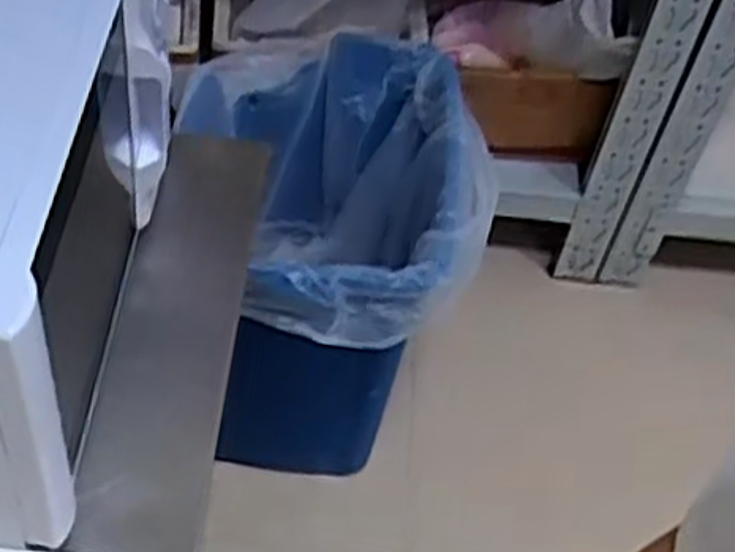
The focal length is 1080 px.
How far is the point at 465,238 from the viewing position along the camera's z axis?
1341 mm

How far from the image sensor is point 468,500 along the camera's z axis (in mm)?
2099

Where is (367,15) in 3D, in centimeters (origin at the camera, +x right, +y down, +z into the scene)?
(-0.6, -41.3, 177.3)

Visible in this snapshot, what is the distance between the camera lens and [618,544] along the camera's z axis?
2.196 metres

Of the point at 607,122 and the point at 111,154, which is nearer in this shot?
the point at 111,154

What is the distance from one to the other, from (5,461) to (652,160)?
4.743 ft

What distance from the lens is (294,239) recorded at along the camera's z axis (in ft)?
6.263

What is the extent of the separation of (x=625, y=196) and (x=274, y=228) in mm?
606

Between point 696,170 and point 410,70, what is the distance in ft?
1.872

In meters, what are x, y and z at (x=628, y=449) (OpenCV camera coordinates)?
(0.504, 0.345, 2.163)

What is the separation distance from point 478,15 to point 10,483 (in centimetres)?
131.8

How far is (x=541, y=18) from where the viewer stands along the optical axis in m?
1.750

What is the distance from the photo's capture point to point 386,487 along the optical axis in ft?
6.630

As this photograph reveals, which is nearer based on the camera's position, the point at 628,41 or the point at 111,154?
the point at 111,154

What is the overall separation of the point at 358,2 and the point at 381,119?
19.8cm

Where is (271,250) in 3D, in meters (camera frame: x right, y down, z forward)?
(-0.174, -0.043, 1.913)

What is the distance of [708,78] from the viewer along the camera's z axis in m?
1.722

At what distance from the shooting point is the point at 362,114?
1.695 m

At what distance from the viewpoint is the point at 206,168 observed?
116.2 cm

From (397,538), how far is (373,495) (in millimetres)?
93
